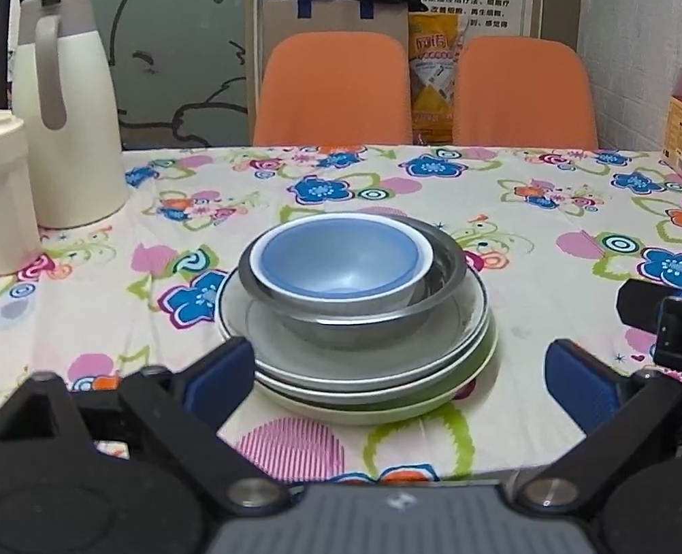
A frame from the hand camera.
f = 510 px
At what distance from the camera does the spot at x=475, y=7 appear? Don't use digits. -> one hundred forty-four centimetres
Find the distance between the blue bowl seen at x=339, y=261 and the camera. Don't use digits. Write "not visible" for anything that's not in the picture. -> thirty-eight centimetres
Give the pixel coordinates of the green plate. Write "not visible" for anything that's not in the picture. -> x=459, y=382
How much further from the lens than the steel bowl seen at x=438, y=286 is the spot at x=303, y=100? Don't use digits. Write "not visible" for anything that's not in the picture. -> eighty-three centimetres
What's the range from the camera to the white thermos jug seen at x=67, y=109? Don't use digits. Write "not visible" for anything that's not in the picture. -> forty-seven centimetres
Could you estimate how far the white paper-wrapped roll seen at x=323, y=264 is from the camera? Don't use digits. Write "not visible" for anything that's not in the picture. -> not visible
